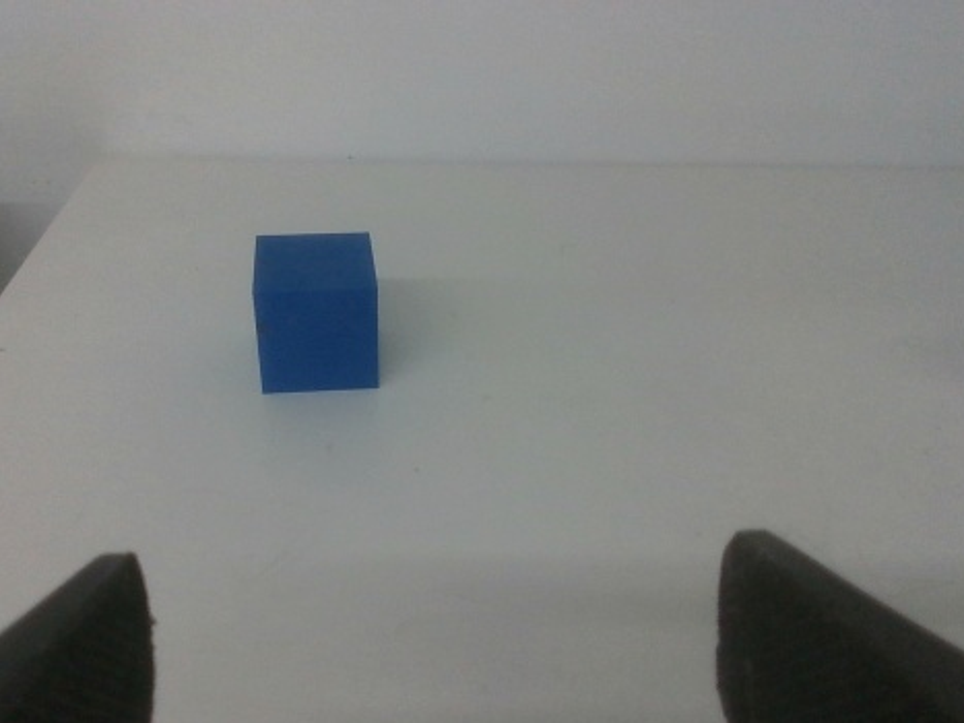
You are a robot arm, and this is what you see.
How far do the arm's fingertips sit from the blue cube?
The blue cube is located 278 mm from the end effector's fingertips.

